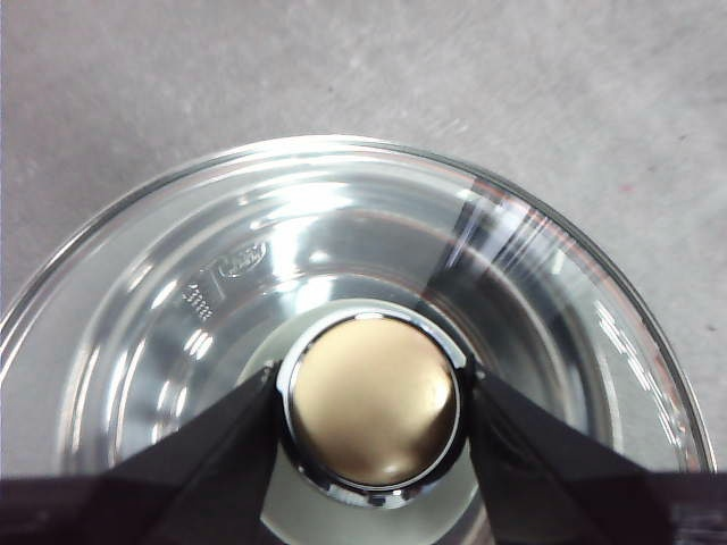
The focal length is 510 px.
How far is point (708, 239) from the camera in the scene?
44.6 centimetres

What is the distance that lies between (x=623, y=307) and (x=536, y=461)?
13.1 centimetres

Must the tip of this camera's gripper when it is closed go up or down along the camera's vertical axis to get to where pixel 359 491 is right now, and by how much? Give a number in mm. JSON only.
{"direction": "down", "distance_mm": 17}

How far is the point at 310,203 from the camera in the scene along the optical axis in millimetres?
206

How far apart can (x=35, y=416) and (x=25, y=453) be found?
2.3 centimetres

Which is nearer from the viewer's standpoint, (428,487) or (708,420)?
(428,487)

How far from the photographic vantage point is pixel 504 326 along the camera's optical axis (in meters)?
0.21

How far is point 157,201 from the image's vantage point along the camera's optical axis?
193 millimetres

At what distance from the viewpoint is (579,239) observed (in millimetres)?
199

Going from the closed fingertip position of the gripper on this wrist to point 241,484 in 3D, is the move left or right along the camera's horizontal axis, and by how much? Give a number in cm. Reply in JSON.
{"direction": "left", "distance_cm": 2.4}

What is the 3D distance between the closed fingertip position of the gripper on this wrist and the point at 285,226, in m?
0.10

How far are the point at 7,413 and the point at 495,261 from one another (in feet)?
1.07

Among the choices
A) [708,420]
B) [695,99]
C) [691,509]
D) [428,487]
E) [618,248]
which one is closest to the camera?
[691,509]

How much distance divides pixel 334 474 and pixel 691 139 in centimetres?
51.6

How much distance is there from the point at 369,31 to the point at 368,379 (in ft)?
1.50

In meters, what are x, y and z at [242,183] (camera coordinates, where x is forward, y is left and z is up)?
(0.199, 0.050, 0.035)

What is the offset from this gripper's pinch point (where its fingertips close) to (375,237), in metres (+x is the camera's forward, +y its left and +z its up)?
(0.082, -0.002, 0.042)

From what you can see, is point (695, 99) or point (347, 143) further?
point (695, 99)

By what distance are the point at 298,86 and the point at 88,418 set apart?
13.58 inches

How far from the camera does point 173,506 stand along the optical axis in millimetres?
69

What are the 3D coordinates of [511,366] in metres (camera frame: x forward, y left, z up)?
(0.215, -0.058, -0.039)

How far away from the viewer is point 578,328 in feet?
0.66

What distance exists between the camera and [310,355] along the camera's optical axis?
0.371 feet

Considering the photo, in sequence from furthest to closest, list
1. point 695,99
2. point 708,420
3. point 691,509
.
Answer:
1. point 695,99
2. point 708,420
3. point 691,509

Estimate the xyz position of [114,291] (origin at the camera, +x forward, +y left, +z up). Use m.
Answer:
(0.196, 0.098, -0.007)

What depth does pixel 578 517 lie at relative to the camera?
0.227ft

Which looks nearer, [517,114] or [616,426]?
[616,426]
